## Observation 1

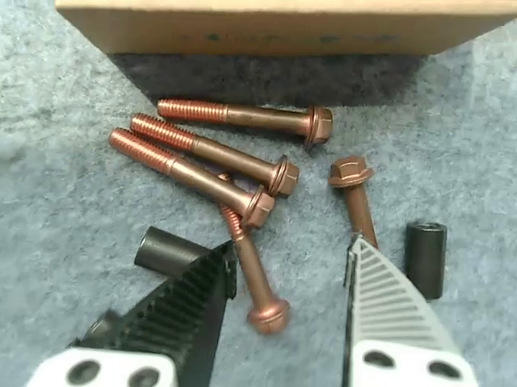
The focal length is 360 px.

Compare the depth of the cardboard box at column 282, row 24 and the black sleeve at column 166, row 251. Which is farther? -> black sleeve
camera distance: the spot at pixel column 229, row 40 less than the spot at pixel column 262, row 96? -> yes
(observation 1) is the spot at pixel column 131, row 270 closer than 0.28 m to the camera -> yes
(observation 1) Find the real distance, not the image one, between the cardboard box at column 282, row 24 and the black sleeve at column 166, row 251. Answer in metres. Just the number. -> 0.099
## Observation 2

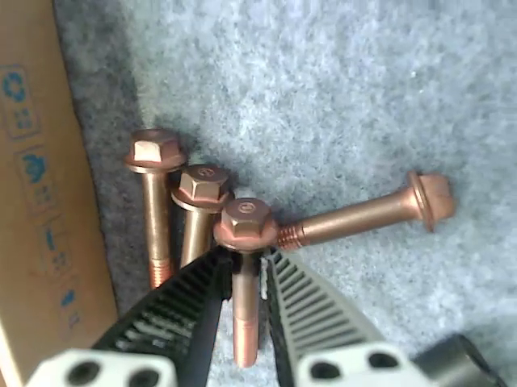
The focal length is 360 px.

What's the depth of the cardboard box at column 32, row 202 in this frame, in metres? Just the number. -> 0.105
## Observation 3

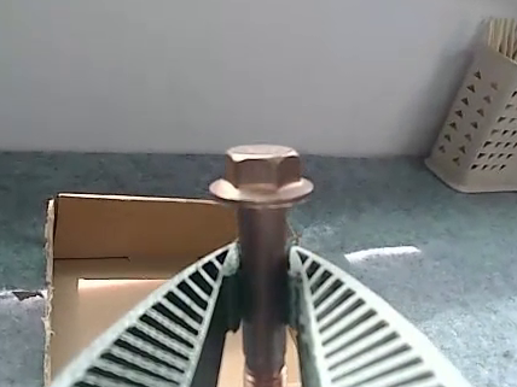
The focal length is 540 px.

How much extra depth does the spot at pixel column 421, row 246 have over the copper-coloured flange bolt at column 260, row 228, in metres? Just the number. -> 0.396
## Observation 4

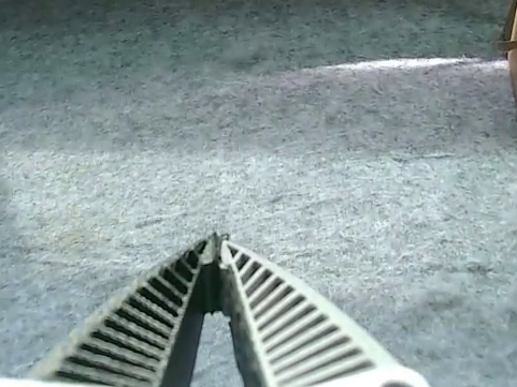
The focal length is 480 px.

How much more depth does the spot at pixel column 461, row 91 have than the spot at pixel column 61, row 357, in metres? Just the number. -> 0.186
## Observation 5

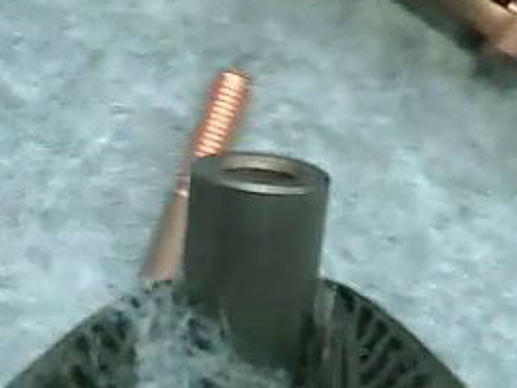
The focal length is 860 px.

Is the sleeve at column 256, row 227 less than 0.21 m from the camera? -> yes
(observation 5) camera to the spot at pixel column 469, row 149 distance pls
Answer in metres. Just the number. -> 0.199
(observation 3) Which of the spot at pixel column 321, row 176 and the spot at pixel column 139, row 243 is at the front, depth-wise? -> spot at pixel column 139, row 243
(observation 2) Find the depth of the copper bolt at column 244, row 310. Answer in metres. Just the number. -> 0.128
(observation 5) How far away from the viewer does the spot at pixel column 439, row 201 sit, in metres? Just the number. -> 0.200
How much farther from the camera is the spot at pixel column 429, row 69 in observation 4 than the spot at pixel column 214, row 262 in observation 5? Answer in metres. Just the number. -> 0.177
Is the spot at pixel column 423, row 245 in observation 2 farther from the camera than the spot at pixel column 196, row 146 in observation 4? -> no
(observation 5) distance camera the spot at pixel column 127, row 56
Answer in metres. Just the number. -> 0.202
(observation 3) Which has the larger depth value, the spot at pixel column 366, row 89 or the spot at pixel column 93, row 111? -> spot at pixel column 366, row 89
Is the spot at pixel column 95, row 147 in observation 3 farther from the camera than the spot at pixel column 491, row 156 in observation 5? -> yes
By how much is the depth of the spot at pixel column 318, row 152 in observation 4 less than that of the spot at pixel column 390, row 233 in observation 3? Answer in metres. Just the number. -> 0.262
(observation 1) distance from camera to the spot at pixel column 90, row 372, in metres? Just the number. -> 0.074
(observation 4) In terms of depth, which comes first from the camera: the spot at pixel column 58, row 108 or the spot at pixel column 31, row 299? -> spot at pixel column 31, row 299
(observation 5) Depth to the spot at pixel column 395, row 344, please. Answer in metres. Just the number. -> 0.112
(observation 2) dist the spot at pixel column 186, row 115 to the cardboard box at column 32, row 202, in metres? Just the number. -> 0.052
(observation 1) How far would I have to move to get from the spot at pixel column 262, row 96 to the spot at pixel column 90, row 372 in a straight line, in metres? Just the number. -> 0.129
